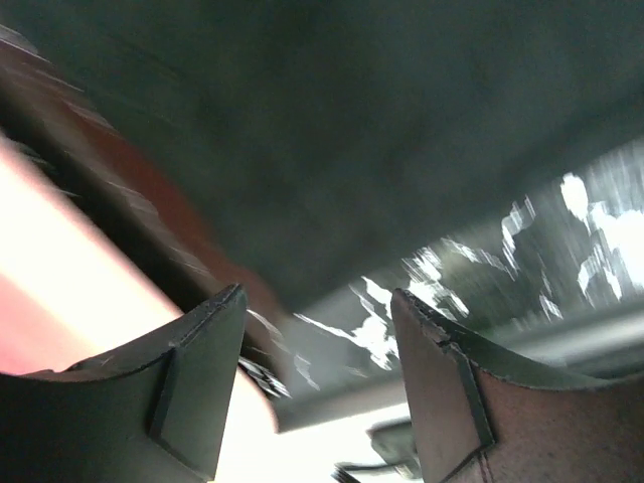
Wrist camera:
<question>Which one is less deep in the scene, point x=19, y=100 or point x=361, y=58? Tell me briefly.</question>
<answer>Of point x=19, y=100 and point x=361, y=58, nearest the camera position is point x=361, y=58.</answer>
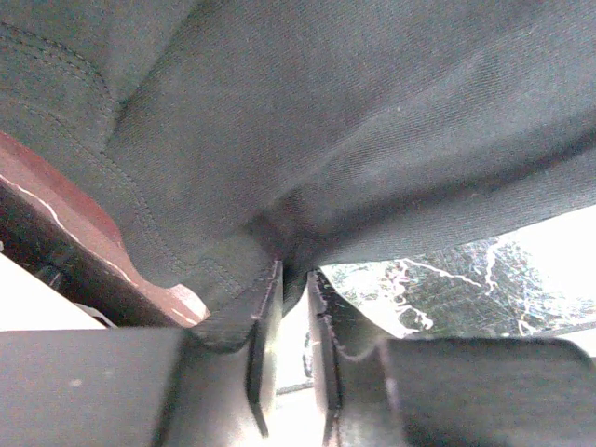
<question>Which one is less deep in the scene, point x=228, y=46 or point x=136, y=275? Tell me briefly.</question>
<answer>Of point x=228, y=46 and point x=136, y=275, nearest the camera position is point x=228, y=46.</answer>
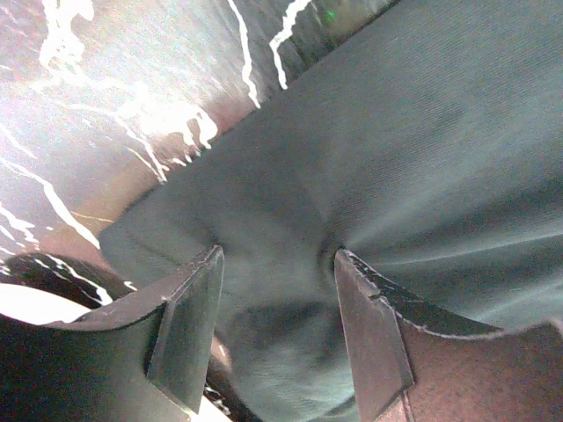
<question>Which one is less deep in the scene, point x=266, y=378 or point x=407, y=265? Tell me briefly.</question>
<answer>Of point x=266, y=378 and point x=407, y=265, nearest the camera position is point x=407, y=265.</answer>
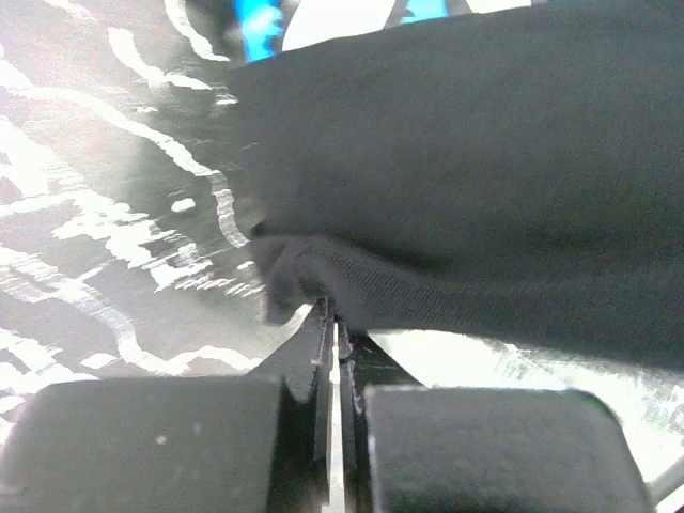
<question>Which one is less deep in the scene, point x=581, y=241 or point x=79, y=66? Tell me briefly.</question>
<answer>Of point x=581, y=241 and point x=79, y=66, nearest the camera position is point x=581, y=241.</answer>
